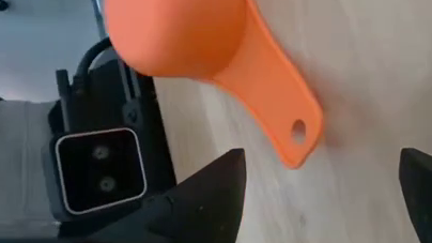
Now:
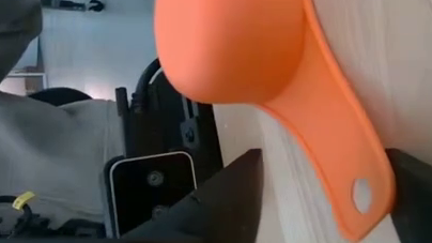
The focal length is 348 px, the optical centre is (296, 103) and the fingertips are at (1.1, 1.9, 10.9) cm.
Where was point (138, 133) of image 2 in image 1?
[80, 112]
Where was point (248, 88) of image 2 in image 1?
[199, 62]
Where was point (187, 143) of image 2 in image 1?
[130, 123]
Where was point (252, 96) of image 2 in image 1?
[202, 70]
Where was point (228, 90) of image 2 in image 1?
[180, 65]
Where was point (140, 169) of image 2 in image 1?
[85, 145]
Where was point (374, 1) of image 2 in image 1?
out of view
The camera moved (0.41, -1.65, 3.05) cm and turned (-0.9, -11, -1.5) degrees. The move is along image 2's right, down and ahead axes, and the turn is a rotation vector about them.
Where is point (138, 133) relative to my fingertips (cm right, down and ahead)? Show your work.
Match in image 1: (80, 112)
Lens distortion: small
Without the rotation = (80, 112) rotated by (0.9, 11, 1.5) degrees = (164, 102)
Disparity in y = 102 - 133 = -31 px
Pixels from centre = 102 - 103 = -1 px
Depth = (focal length * move down - pixels from centre * move ahead) / disparity = (348 * (-1.65) - (-1) * 3.05) / (-31) = (-574.2 - (-3.05)) / (-31) = -571.15 / (-31) = 18.4 cm
Right of the camera = (x - centre x) * depth / focal length = (138 - 296) * 18.4 / 348 = -8.4 cm
Down from the camera = (y - centre y) * depth / focal length = (133 - 103) * 18.4 / 348 = 1.6 cm
From the fingertips = (right, down, depth) - fingertips = (-8.4, 1.6, 18.4) - (1.1, 1.9, 10.9) = (-9.5, -0.3, 7.5) cm
Between the fingers? no
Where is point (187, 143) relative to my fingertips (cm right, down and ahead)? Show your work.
Match in image 1: (130, 123)
Lens distortion: small
Without the rotation = (130, 123) rotated by (0.9, 11, 1.5) degrees = (206, 113)
Disparity in y = 113 - 143 = -30 px
Pixels from centre = 113 - 103 = 10 px
Depth = (focal length * move down - pixels from centre * move ahead) / disparity = (348 * (-1.65) - 10 * 3.05) / (-30) = (-574.2 - 30.5) / (-30) = -604.7 / (-30) = 20.2 cm
Right of the camera = (x - centre x) * depth / focal length = (187 - 296) * 20.2 / 348 = -6.3 cm
Down from the camera = (y - centre y) * depth / focal length = (143 - 103) * 20.2 / 348 = 2.3 cm
From the fingertips = (right, down, depth) - fingertips = (-6.3, 2.3, 20.2) - (1.1, 1.9, 10.9) = (-7.4, 0.4, 9.3) cm
Between the fingers? no
